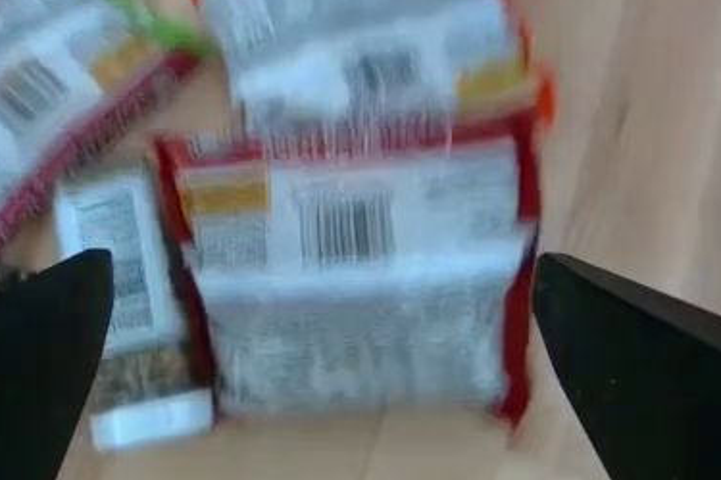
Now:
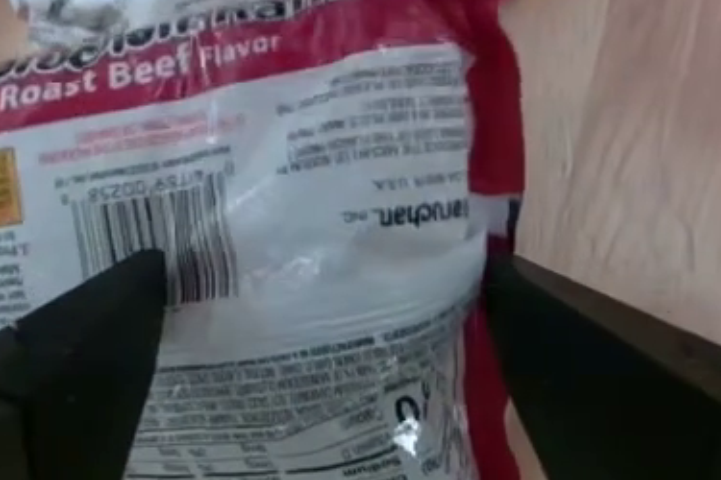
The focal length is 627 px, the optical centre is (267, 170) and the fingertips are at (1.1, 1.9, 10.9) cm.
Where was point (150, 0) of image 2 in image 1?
[339, 108]
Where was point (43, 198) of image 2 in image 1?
[283, 204]
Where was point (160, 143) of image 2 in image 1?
[353, 180]
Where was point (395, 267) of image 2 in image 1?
[478, 250]
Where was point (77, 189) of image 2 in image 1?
[304, 200]
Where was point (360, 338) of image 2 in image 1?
[458, 283]
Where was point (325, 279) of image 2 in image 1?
[441, 252]
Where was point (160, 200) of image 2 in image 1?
[351, 208]
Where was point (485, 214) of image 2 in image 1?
[524, 231]
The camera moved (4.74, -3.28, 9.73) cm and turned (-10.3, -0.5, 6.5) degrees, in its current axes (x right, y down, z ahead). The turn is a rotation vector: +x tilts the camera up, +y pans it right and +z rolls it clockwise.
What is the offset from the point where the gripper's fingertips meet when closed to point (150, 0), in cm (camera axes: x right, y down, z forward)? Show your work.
In image 1: (339, 108)
Lens distortion: small
With the camera's turn undone = (339, 108) rotated by (10.3, 0.5, -6.5) degrees = (333, -18)
Shift in x = 333 - 150 = 183 px
Pixels from centre = 333 - 267 = 66 px
Depth = (focal length · move right - pixels from centre · move ahead) / shift = (627 · 4.74 - 66 · 9.73) / 183 = (2971.98 - 642.18) / 183 = 2329.8 / 183 = 12.7 cm
Right of the camera = (x - centre x) · depth / focal length = (150 - 267) · 12.7 / 627 = -2.4 cm
Down from the camera = (y - centre y) · depth / focal length = (0 - 170) · 12.7 / 627 = -3.4 cm
From the fingertips = (right, down, depth) - fingertips = (-2.4, -3.4, 12.7) - (1.1, 1.9, 10.9) = (-3.5, -5.3, 1.8) cm
Between the fingers? no
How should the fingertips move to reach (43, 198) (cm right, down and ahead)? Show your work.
In image 1: (283, 204)
Lens distortion: small
With the camera's turn undone = (283, 204) rotated by (10.3, 0.5, -6.5) degrees = (286, 89)
Shift in x = 286 - 43 = 243 px
Pixels from centre = 286 - 267 = 19 px
Depth = (focal length · move right - pixels from centre · move ahead) / shift = (627 · 4.74 - 19 · 9.73) / 243 = (2971.98 - 184.87) / 243 = 2787.11 / 243 = 11.5 cm
Right of the camera = (x - centre x) · depth / focal length = (43 - 267) · 11.5 / 627 = -4.1 cm
Down from the camera = (y - centre y) · depth / focal length = (198 - 170) · 11.5 / 627 = 0.5 cm
From the fingertips = (right, down, depth) - fingertips = (-4.1, 0.5, 11.5) - (1.1, 1.9, 10.9) = (-5.2, -1.4, 0.6) cm
Between the fingers? no
